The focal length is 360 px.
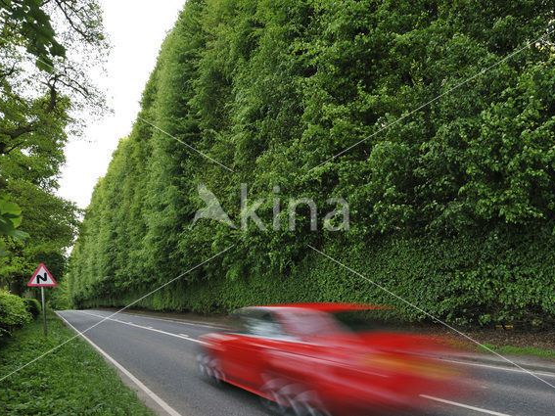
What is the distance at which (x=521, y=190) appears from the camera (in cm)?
857

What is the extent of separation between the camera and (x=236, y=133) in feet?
65.3

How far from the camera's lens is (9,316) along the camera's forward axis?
34.5 ft

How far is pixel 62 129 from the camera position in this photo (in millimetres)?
16107

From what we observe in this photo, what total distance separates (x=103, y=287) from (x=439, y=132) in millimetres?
48845

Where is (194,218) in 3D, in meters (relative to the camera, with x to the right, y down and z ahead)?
(-5.45, 0.70, 23.37)

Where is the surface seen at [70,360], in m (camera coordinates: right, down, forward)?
(-4.85, 3.58, 8.33)

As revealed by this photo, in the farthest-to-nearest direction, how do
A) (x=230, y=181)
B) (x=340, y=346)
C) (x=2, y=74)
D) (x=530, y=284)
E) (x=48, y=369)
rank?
(x=230, y=181)
(x=2, y=74)
(x=530, y=284)
(x=48, y=369)
(x=340, y=346)

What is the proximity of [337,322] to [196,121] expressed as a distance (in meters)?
22.9

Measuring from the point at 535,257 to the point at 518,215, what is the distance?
1.64 m

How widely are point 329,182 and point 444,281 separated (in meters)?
5.31

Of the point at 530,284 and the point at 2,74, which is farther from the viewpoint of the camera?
the point at 2,74

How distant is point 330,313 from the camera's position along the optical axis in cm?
514

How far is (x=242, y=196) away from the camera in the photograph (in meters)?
18.8

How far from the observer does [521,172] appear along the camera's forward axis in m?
8.52

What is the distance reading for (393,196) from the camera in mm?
10720

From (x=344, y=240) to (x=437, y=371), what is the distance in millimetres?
9688

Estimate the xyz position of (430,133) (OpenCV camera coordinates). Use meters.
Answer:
(4.65, -2.27, 11.03)

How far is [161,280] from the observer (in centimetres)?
2835

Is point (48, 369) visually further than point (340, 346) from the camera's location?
Yes

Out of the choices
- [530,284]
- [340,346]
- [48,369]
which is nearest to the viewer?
[340,346]

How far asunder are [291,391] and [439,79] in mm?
9884

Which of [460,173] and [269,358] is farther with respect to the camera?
[460,173]
